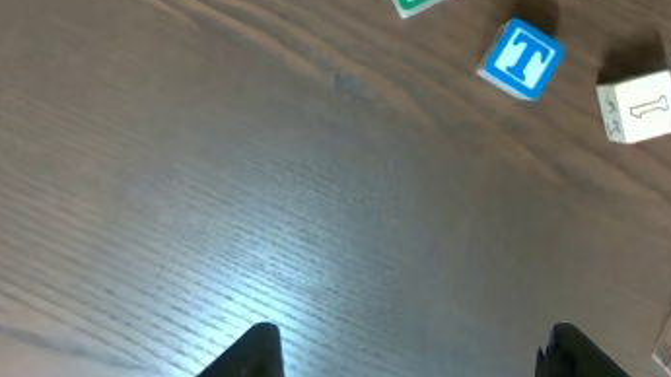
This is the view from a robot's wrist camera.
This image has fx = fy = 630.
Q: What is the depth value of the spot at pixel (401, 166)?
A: ~33.5 centimeters
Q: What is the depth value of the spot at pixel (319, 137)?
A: ~33.6 centimeters
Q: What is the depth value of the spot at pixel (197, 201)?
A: ~34.6 centimeters
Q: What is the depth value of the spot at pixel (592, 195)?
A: ~32.9 centimeters
